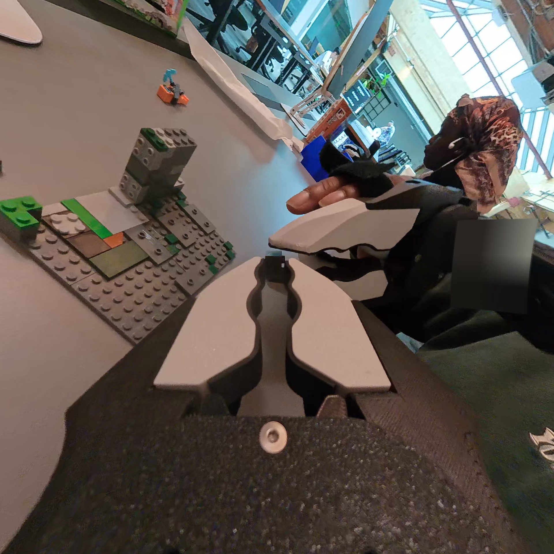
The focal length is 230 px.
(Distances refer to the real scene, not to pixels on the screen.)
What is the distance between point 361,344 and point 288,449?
4.0 centimetres

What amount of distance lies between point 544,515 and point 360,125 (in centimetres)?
420.7

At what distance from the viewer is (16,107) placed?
0.531ft

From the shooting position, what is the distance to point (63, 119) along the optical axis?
7.20 inches

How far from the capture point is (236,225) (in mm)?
273

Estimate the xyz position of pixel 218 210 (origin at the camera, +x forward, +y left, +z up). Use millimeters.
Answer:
(262, 66, 75)

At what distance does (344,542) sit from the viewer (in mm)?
37

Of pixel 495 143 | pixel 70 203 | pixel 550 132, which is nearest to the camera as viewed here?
pixel 70 203

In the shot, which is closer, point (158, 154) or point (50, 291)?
point (50, 291)

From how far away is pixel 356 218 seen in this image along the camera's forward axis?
0.427 ft

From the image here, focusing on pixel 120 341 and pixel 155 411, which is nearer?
pixel 155 411

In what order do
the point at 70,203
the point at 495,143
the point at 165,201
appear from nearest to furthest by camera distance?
the point at 70,203
the point at 165,201
the point at 495,143

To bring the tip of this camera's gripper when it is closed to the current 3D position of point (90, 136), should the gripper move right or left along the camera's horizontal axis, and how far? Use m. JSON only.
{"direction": "left", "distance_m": 0.153}

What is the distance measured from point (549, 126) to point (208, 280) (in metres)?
7.602

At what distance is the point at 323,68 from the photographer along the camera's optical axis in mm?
4992

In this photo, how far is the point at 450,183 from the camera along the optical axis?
1.393 m

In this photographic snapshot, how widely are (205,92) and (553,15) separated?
5.558 metres

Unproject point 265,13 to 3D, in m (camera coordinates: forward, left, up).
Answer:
(2.239, 0.113, 2.542)

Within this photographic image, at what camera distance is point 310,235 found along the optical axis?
13.0 cm

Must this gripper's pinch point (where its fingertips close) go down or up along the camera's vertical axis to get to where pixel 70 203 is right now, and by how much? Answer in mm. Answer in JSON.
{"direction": "up", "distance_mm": 37}

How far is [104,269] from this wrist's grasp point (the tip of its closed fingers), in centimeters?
10.6

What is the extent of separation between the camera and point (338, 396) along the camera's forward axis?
0.060 m

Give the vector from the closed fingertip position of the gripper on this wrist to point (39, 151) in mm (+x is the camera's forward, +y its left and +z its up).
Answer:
(14, 160, 76)

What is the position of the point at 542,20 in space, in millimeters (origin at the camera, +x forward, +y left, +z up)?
(3105, -3541, 3425)

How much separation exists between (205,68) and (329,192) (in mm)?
417

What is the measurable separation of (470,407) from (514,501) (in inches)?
2.63

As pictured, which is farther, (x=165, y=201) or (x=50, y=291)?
(x=165, y=201)
